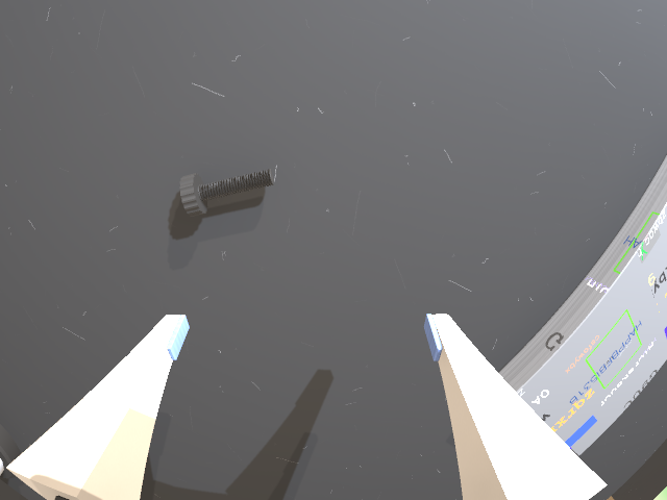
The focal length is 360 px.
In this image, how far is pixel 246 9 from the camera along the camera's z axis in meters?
0.139

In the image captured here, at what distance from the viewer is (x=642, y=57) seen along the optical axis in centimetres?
15.8

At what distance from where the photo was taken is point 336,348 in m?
0.194

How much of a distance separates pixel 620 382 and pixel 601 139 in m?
0.186

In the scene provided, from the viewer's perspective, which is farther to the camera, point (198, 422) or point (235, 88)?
point (198, 422)

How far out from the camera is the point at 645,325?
0.628 ft

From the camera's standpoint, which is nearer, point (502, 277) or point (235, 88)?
point (235, 88)

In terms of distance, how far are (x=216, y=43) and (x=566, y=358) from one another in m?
0.265

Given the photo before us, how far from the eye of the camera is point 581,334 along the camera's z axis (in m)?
0.183

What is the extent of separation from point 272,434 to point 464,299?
0.485 feet

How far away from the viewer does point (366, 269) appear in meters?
0.182

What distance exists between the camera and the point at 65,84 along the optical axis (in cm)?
13.7

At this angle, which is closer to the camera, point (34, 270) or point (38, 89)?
point (38, 89)

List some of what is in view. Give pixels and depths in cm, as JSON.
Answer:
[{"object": "bolt", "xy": [201, 193], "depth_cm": 15.0}, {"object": "box", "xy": [628, 304], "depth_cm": 18.2}]

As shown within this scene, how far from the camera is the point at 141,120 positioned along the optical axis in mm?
149

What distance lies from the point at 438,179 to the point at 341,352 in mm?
107

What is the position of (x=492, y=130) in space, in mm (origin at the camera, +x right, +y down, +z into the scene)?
(83, -62, 167)

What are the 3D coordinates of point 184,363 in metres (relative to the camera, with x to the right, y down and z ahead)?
(-0.086, 0.066, 0.189)
